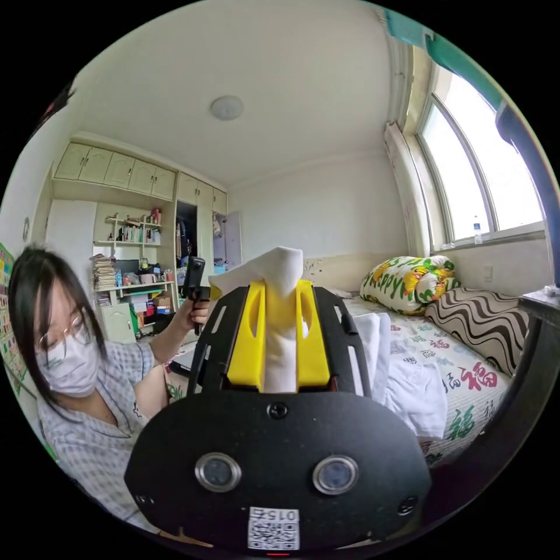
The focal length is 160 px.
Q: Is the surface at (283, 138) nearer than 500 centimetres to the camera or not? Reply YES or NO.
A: YES
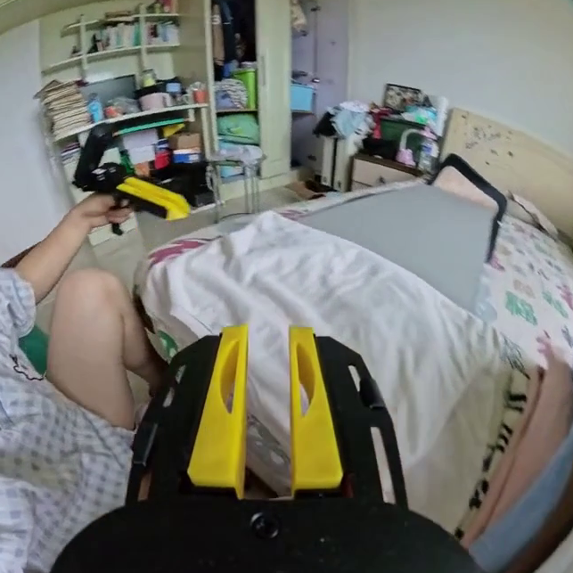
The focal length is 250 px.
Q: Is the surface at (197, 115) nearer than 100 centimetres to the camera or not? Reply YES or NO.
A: NO
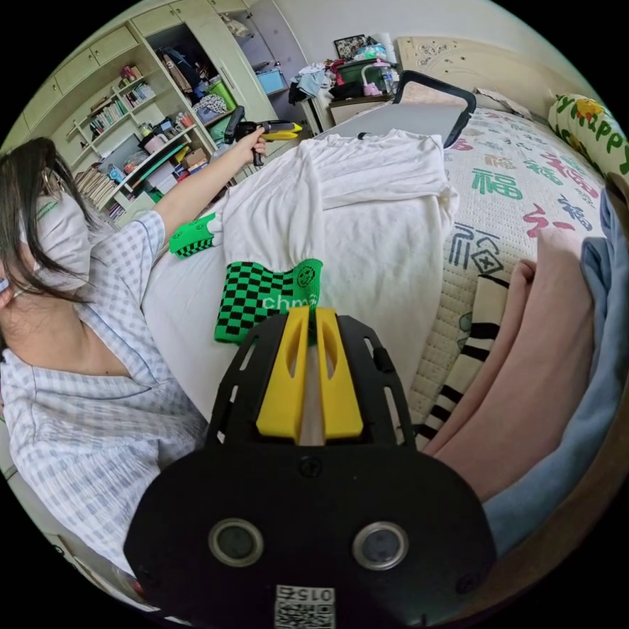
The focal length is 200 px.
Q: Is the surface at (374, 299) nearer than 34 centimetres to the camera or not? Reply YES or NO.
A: YES
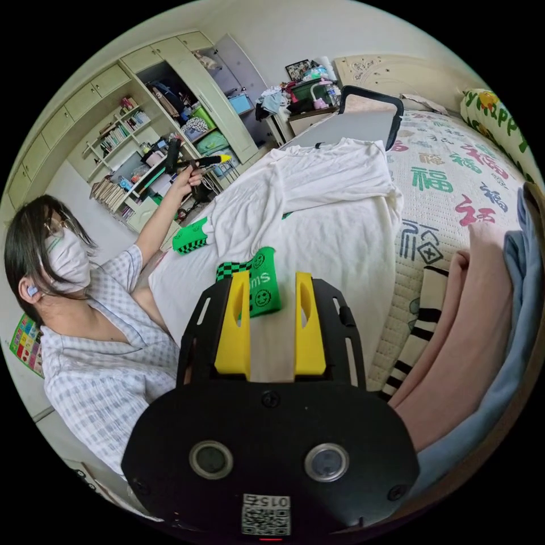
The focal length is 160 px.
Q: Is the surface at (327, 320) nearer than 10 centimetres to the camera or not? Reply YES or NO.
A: YES
